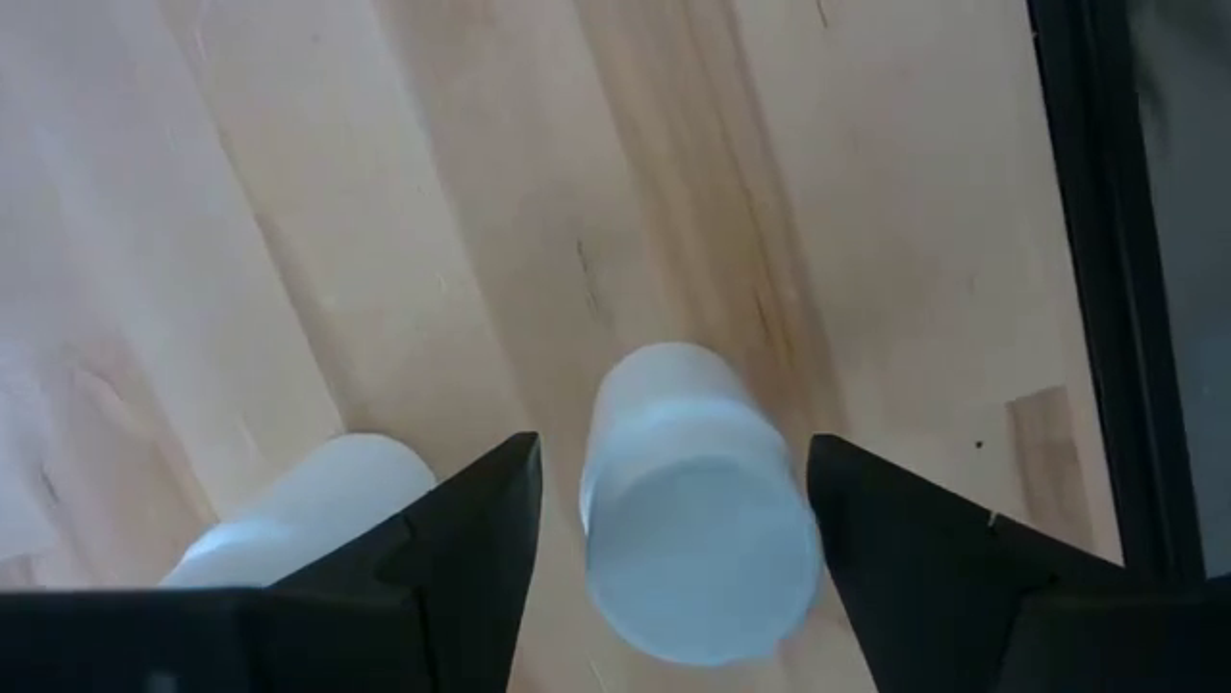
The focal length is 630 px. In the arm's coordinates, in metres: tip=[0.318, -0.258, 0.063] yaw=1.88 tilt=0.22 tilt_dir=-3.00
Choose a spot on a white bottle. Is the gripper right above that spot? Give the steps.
White bottle: at (703, 547)
Where the gripper would land: (678, 461)
Gap right in the image ≈ 0.000 m
Gap up in the image ≈ -0.004 m
Image right, in the arm's axes = (cos(yaw), sin(yaw)) = (cos(1.88), sin(1.88)) = (-0.304, 0.953)
Image up, in the arm's axes = (-sin(yaw), cos(yaw)) = (-0.953, -0.304)
Move = gap right × image right + gap up × image up = 0.000 × (-0.304, 0.953) + (-0.004) × (-0.953, -0.304) = (0.004, 0.001) m
Goal = tip + move = (0.318, -0.258) + (0.004, 0.001) = (0.322, -0.257) m
Length of the move = √(0.004² + 0.001²) = 0.004 m
Lined up (within 0.02 m)? 0.004 < 0.02, so yes
